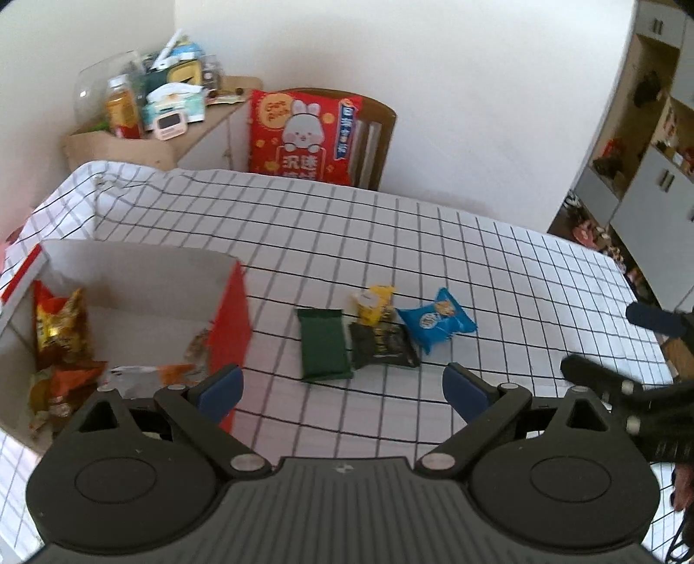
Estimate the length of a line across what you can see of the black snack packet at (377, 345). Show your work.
Real size ≈ 6.3 cm
Endpoints: (352, 346), (411, 344)
Apparent size = √((411 − 352)² + (346 − 344)²) = 59 px
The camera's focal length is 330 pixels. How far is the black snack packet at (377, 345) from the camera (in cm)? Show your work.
Depth = focal length × real size / apparent size = 330 × 6.3 / 59 = 35.2 cm
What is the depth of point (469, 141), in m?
1.017
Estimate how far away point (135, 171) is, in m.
0.528
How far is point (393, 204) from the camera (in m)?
0.542
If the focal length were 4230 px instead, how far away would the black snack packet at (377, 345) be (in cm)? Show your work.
Depth = focal length × real size / apparent size = 4230 × 6.3 / 59 = 451.7 cm
